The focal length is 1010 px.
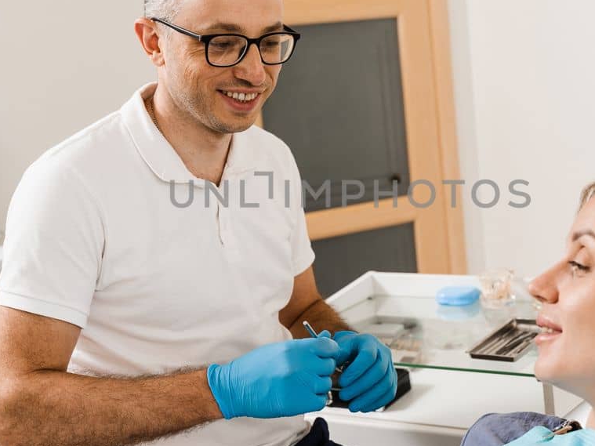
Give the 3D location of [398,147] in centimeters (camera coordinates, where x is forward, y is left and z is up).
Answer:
(371, -38, 28)

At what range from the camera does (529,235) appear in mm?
3558

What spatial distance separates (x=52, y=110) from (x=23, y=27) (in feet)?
0.86

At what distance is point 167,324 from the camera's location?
1.49m

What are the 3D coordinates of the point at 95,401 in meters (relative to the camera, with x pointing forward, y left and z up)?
(1.32, 0.26, -0.23)

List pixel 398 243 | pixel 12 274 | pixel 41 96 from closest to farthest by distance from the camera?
pixel 12 274, pixel 41 96, pixel 398 243

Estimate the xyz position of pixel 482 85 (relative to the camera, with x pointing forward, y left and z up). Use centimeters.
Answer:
(373, -69, 52)

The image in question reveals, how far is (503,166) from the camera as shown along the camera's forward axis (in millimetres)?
3681

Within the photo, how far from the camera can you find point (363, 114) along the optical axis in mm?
3642

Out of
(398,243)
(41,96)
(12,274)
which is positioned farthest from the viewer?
(398,243)

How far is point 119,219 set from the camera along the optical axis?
1448mm

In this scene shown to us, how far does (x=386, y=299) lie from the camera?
2.01m

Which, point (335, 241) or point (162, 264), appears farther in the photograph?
point (335, 241)

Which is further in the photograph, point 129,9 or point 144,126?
point 129,9

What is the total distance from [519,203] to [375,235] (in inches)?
21.1

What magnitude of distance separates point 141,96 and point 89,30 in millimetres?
1693

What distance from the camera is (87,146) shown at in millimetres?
1469

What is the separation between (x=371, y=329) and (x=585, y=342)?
71 centimetres

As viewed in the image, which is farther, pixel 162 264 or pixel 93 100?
pixel 93 100

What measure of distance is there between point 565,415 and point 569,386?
44 cm

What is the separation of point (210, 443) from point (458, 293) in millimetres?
637

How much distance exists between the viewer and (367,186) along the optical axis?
3.68m

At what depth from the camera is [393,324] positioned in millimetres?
1819
